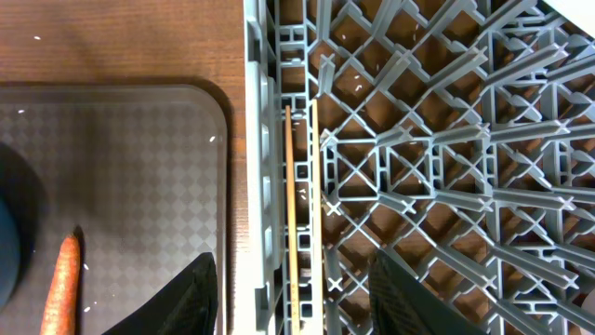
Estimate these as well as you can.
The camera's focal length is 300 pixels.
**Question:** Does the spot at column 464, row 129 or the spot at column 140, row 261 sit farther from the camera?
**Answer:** the spot at column 140, row 261

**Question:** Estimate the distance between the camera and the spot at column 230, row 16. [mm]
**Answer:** 315mm

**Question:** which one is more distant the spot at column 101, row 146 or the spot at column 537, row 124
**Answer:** the spot at column 101, row 146

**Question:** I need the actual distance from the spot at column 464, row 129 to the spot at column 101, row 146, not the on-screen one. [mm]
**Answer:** 347mm

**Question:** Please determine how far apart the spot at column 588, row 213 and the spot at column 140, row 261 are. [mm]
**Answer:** 433mm

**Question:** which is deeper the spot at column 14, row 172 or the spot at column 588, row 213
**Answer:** the spot at column 14, row 172

